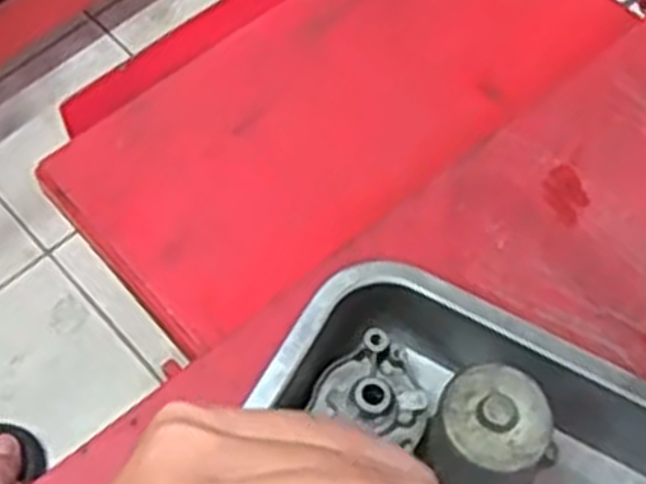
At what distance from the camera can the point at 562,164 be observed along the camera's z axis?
61.7 cm

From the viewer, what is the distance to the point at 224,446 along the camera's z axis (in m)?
0.280

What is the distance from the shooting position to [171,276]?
23.30 inches

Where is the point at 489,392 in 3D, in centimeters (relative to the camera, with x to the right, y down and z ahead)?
(7.2, 6.5, 47.6)

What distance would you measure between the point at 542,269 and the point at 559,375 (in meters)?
0.062

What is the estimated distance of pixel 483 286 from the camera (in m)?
0.581

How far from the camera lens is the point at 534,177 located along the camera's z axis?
0.611 m

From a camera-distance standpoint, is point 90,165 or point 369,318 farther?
point 90,165

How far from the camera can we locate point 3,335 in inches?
35.72

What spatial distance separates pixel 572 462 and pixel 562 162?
17.4 cm

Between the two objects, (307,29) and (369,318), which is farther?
(307,29)

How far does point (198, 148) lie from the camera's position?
0.631 m

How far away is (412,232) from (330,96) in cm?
11.1

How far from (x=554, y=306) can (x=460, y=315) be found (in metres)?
0.067

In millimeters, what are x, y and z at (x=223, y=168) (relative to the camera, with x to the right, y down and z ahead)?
(-60, -44, 625)

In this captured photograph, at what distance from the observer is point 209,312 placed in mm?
577

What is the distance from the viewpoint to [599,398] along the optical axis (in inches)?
21.74

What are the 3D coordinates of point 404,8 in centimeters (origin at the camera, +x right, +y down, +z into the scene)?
(5.3, -15.3, 68.3)

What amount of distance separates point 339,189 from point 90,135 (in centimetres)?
15.8

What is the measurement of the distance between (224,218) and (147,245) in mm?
48
